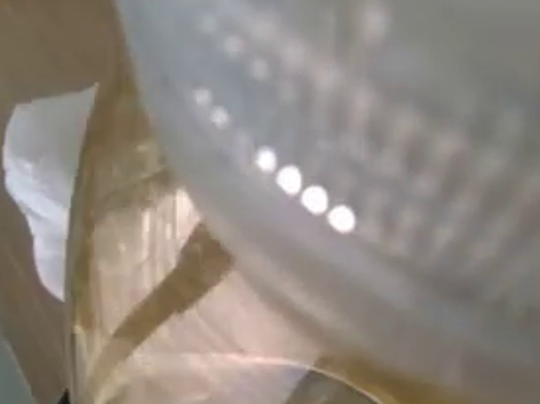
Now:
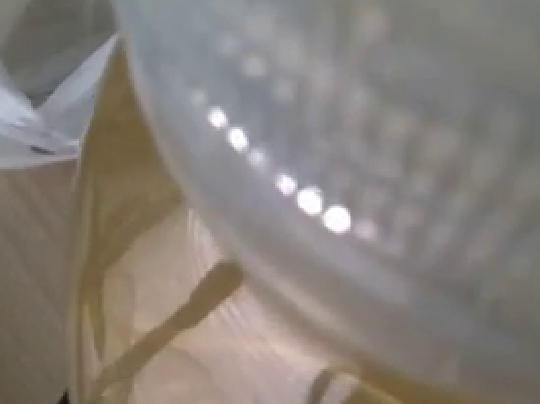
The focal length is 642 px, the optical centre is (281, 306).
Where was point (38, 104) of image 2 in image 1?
hidden
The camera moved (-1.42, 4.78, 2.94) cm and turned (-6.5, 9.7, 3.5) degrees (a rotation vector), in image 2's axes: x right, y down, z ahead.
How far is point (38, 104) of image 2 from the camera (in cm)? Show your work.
Match in image 1: hidden, so can't triangulate
Depth ≈ 37.0 cm
